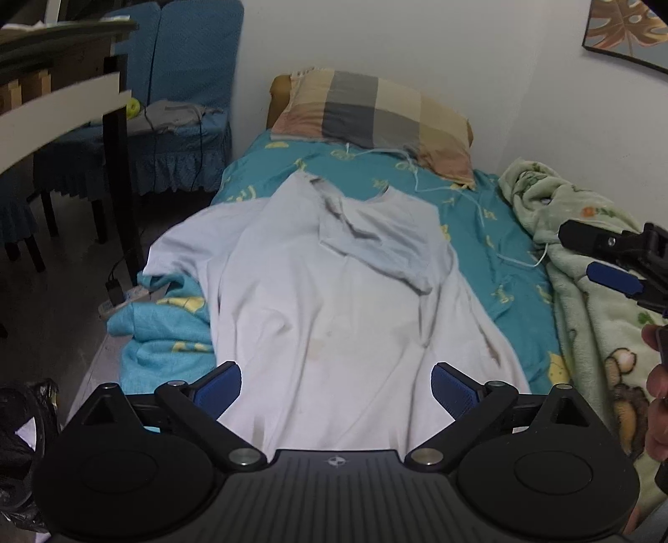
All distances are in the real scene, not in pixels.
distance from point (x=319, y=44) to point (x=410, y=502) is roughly 139.9 cm
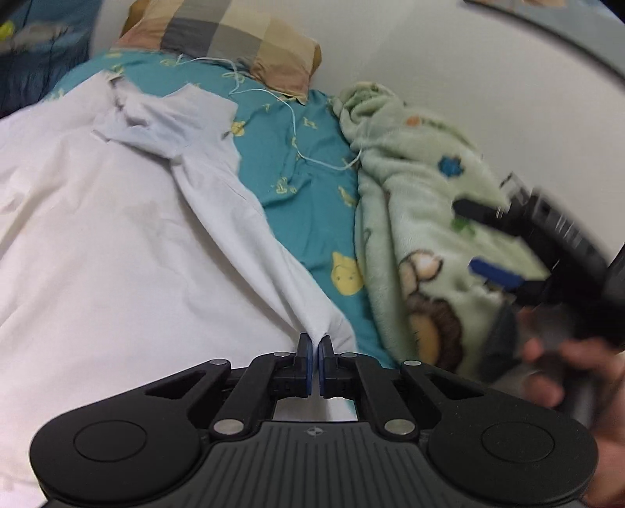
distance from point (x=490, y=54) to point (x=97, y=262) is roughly 119.8 cm
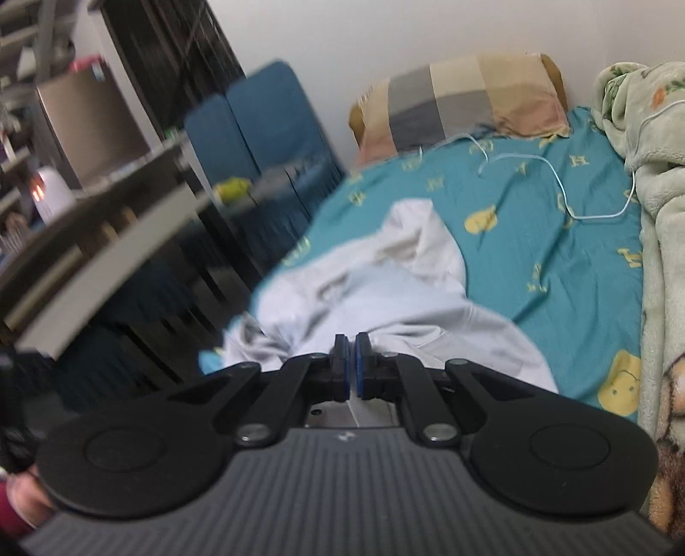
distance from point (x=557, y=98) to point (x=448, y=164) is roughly 49.1 cm
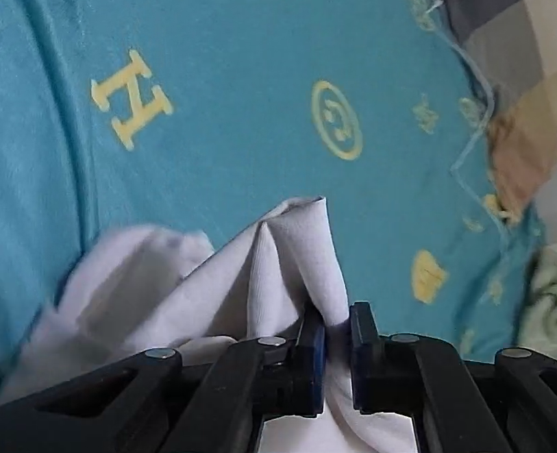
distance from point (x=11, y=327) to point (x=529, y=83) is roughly 97.4 cm
